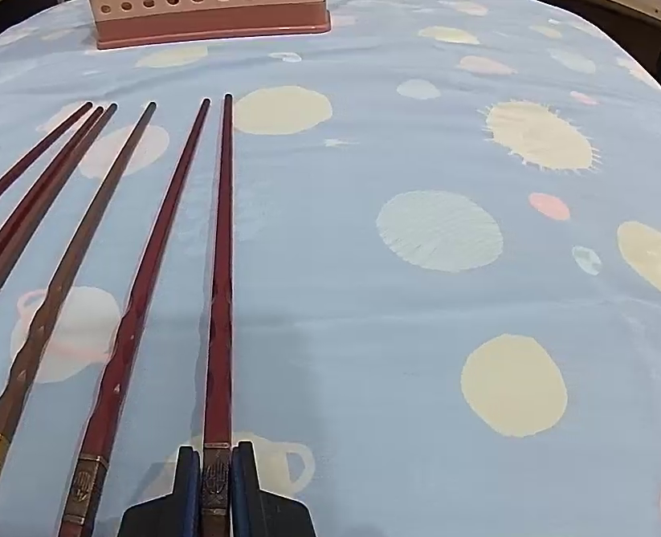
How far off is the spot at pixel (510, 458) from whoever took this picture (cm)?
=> 13cm
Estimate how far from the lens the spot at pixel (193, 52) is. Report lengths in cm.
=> 31cm
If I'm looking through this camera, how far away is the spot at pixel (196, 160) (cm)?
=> 22cm
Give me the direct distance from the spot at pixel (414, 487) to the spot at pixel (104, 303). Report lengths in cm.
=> 12cm
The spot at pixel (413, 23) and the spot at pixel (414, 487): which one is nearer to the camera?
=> the spot at pixel (414, 487)
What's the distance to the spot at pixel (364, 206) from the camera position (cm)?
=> 20cm
